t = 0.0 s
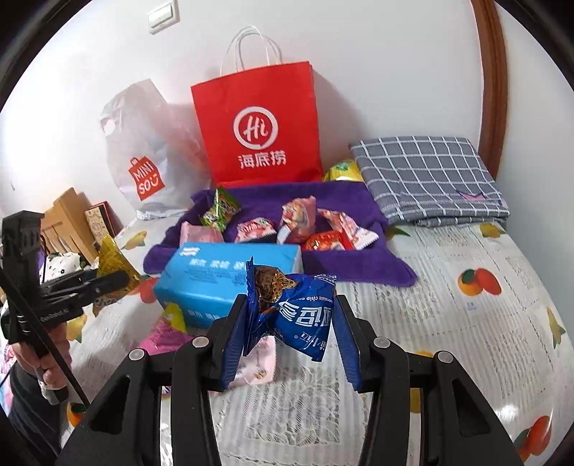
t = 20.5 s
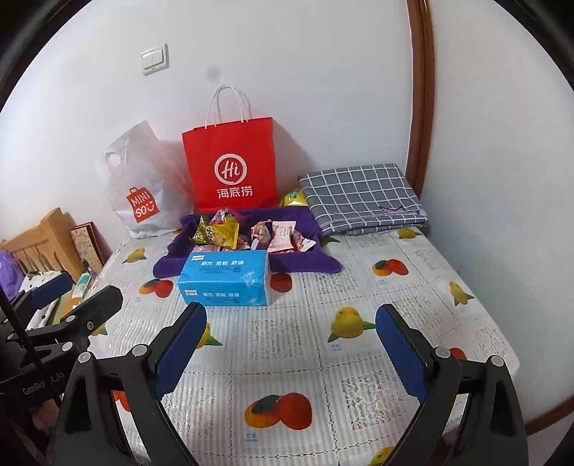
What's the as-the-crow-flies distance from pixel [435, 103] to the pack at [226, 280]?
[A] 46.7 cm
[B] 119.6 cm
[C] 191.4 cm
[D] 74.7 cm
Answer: D
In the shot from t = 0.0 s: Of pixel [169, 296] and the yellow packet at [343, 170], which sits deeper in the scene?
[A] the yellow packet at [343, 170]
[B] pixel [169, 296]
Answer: A
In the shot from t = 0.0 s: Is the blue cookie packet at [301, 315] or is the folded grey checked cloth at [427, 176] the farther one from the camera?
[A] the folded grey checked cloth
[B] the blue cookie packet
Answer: A
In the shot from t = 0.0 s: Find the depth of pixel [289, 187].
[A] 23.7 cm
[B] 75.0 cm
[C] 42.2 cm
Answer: C
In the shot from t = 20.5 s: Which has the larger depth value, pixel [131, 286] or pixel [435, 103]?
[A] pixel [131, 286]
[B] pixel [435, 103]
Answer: B
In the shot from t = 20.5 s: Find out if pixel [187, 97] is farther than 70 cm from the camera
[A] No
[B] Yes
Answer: A
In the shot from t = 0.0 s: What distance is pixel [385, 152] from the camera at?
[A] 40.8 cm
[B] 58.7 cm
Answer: A
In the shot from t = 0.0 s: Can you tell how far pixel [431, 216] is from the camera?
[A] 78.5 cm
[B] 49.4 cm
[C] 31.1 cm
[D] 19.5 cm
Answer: C
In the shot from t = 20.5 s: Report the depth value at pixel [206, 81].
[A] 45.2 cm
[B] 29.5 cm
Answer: A
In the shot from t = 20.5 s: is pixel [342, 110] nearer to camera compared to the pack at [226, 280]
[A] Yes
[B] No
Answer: B
